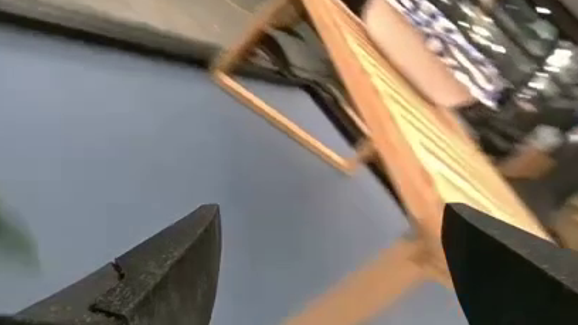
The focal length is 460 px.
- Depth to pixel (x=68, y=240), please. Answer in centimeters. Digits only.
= 22.9
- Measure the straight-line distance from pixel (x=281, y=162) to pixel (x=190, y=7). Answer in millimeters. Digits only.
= 1919
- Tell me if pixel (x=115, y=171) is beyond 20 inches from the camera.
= no
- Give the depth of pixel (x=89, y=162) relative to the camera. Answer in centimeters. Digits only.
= 28.1
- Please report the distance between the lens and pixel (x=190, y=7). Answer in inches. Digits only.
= 86.5
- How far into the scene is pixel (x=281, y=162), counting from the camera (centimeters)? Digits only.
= 49.5
